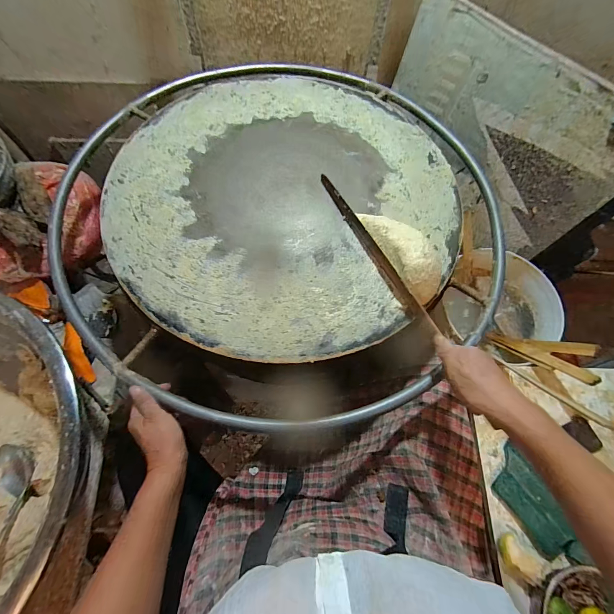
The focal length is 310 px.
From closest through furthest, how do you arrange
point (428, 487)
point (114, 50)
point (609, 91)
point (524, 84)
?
point (428, 487)
point (609, 91)
point (524, 84)
point (114, 50)

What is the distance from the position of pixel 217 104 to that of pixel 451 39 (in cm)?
56.8

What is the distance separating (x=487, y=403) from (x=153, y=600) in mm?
415

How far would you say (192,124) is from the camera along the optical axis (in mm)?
615

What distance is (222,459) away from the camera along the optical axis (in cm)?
114.7

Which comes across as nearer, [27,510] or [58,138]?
[27,510]

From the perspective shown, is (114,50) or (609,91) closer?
(609,91)

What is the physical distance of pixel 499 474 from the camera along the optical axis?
572 millimetres

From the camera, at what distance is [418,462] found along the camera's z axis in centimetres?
47.0

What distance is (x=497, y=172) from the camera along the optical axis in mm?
798

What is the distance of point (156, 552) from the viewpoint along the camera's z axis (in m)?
0.330

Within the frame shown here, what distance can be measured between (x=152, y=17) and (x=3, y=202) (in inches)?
21.15

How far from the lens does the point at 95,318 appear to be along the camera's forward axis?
65.8 cm

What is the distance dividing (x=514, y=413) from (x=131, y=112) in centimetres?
87.3

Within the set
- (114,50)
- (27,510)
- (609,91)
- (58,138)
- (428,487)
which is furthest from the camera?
(58,138)

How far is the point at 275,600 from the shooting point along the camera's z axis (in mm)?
230

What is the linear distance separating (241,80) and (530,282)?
32.43 inches

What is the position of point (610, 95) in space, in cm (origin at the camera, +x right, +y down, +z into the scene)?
(58.0, -40.2, 59.3)

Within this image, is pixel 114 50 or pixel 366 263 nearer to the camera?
pixel 366 263

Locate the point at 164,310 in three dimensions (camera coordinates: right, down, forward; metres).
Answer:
(-0.216, 0.005, 0.464)

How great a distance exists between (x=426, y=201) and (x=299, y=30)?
0.594 m

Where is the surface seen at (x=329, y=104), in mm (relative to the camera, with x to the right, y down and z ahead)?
(49, -435, 663)

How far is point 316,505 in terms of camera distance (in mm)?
463
